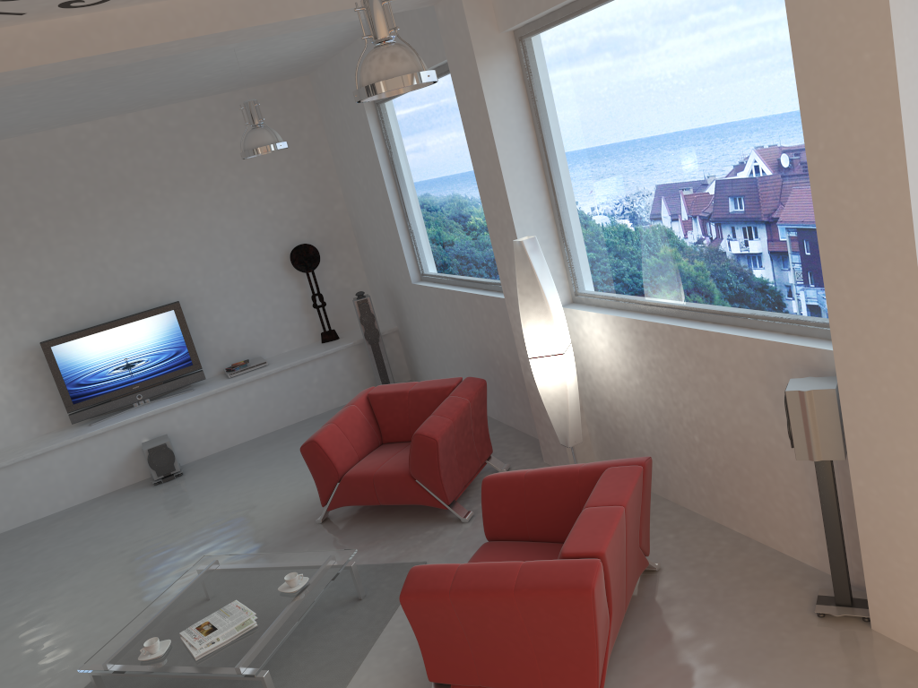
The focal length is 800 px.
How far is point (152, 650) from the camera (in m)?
4.139
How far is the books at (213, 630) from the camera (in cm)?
423.6
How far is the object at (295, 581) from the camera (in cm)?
448.4
